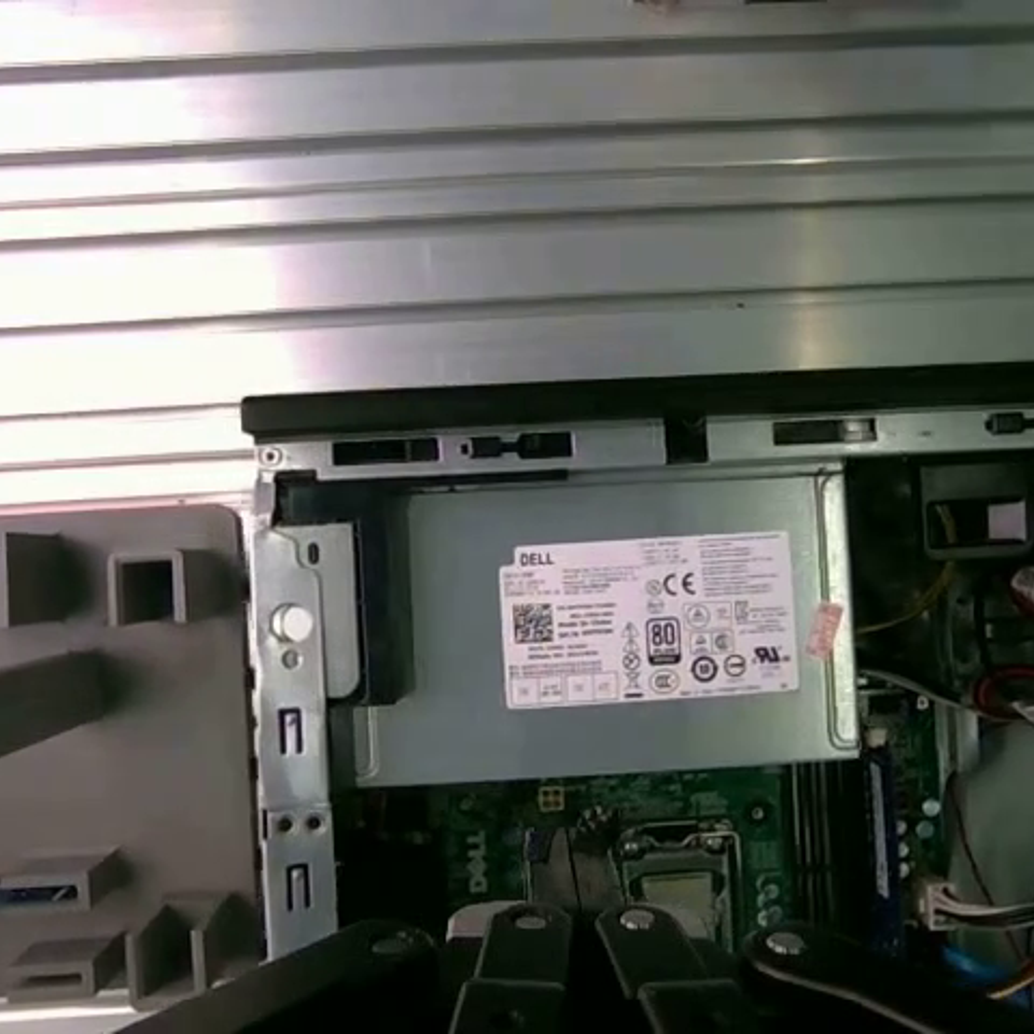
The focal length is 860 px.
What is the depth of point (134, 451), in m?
0.380
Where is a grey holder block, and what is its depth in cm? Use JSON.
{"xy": [175, 582], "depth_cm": 33.4}
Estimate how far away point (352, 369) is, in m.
0.383
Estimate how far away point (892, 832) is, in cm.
33.8
